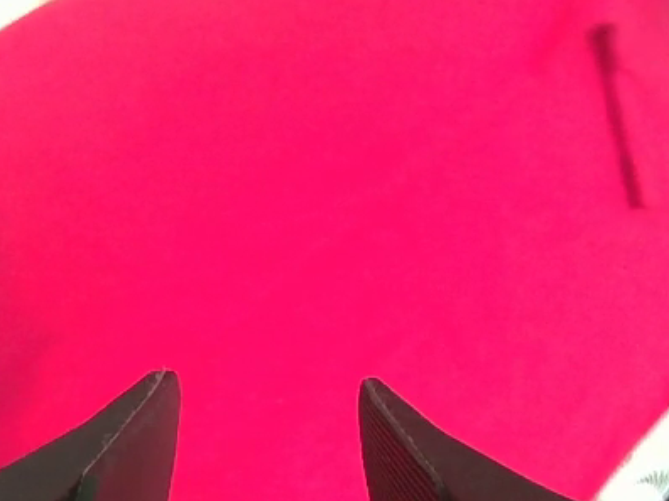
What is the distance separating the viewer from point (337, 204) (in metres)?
0.254

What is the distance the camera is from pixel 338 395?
0.874 ft

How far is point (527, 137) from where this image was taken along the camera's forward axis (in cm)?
30.4

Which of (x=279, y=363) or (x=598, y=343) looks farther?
(x=598, y=343)

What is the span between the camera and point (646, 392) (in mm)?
376

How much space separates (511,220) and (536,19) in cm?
8.4

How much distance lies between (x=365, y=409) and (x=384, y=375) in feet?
0.482

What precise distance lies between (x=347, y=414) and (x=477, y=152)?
0.401ft

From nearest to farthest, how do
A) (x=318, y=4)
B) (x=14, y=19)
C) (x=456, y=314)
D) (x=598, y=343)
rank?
(x=14, y=19) < (x=318, y=4) < (x=456, y=314) < (x=598, y=343)

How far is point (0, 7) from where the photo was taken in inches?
7.38

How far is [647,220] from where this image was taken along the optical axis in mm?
357

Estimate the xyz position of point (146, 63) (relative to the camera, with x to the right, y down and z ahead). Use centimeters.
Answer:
(-5.9, -5.9, 20.9)

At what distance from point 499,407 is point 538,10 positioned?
176mm

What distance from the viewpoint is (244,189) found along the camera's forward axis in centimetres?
23.2

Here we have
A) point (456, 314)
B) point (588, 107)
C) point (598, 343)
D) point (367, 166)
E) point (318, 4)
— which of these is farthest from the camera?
point (598, 343)

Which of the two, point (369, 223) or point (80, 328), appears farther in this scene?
point (369, 223)

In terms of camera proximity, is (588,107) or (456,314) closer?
(456,314)

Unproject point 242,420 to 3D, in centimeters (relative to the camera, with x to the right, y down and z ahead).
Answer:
(-3.5, 6.4, 24.4)

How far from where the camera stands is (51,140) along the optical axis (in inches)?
7.69

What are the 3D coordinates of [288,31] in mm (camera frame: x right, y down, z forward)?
(-16, -75, 234)

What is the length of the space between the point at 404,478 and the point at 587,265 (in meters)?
0.267

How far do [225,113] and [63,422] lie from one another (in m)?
0.116

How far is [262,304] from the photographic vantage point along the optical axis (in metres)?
0.243
